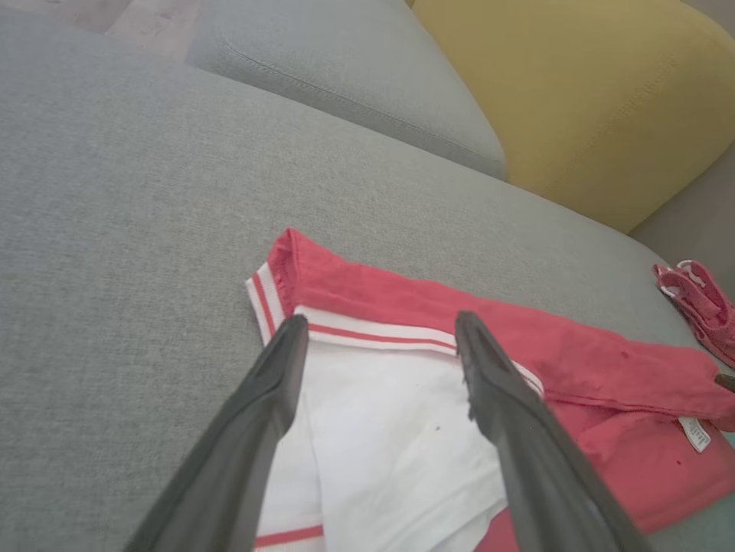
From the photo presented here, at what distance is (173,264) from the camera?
19.6 centimetres

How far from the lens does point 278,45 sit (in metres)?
0.537

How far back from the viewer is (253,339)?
0.624 feet

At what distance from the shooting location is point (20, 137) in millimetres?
210

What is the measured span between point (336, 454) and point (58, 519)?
101mm

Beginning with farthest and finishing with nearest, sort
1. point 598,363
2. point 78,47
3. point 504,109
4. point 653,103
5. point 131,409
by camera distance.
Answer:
point 504,109
point 653,103
point 78,47
point 598,363
point 131,409

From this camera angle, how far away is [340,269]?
21.4cm

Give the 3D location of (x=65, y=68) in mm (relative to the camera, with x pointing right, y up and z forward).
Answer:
(-217, 149, 270)

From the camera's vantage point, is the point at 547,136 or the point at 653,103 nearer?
the point at 653,103

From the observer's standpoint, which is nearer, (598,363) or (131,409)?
(131,409)

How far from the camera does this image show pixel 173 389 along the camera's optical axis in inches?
6.36

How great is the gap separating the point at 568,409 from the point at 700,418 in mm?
160

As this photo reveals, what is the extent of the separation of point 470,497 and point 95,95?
0.338 m

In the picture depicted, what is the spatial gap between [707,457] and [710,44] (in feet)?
2.014

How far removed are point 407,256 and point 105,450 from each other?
0.208 m

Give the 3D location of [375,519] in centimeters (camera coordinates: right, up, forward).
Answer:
(0.3, -9.7, 14.4)

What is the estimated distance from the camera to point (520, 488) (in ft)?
0.205

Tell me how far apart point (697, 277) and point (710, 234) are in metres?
0.324

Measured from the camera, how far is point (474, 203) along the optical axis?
1.289 feet

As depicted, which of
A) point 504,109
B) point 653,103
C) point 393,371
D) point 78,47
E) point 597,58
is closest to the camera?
point 393,371

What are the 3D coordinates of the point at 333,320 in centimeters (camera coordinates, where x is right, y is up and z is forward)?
(-1.8, -2.3, 19.8)

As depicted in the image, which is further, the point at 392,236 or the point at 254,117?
the point at 254,117

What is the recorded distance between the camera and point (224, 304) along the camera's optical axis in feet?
0.639
